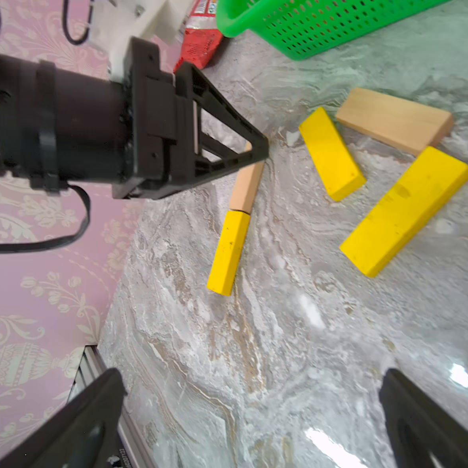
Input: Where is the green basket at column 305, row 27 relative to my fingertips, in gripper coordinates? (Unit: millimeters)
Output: right: 53 mm, then up: 139 mm, then forward: 255 mm
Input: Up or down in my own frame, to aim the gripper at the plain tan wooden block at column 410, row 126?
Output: up
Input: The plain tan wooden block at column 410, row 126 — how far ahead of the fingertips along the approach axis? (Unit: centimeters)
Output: 14.7 cm
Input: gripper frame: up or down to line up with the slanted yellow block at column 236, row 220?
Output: down
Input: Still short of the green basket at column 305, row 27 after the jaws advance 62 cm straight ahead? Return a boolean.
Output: false
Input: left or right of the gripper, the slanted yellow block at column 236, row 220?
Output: left
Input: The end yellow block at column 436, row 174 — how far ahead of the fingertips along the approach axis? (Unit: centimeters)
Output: 11.1 cm
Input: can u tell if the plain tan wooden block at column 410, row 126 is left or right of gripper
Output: right
